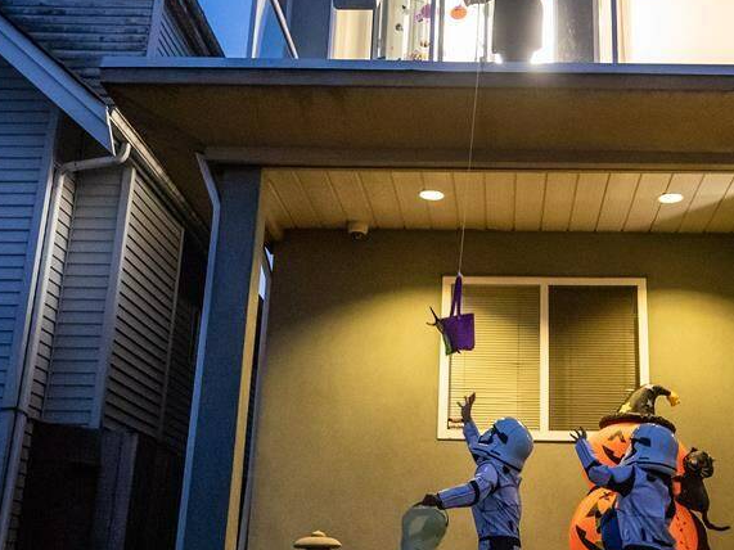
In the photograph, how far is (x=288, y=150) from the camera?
806 cm

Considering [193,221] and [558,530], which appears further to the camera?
[193,221]

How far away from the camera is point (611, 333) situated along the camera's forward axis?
917 cm

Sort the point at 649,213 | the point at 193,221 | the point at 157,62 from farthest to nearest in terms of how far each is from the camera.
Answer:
1. the point at 193,221
2. the point at 649,213
3. the point at 157,62

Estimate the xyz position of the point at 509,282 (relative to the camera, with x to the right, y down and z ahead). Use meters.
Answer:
(1.24, 0.06, 9.35)

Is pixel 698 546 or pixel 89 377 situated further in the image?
pixel 89 377

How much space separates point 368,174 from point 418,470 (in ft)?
8.41

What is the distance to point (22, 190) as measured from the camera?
1000 centimetres

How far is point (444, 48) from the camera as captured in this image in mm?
9244

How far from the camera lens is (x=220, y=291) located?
7.73 meters

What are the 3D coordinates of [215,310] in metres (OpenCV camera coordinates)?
(-1.03, 0.23, 7.69)

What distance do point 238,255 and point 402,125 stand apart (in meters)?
1.48

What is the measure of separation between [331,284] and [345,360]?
678mm

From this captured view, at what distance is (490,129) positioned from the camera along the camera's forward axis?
7616mm

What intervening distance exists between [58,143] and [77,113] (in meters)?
0.56

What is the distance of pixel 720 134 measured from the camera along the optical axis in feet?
24.4

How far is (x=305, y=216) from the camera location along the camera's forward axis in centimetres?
935

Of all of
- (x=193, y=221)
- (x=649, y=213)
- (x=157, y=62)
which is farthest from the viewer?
(x=193, y=221)

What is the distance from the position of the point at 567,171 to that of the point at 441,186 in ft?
3.51

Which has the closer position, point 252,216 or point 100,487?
point 252,216

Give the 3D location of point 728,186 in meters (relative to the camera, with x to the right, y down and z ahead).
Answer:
(2.76, -0.67, 8.01)

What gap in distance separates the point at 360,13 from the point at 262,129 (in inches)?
99.6

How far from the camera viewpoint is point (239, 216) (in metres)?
7.92
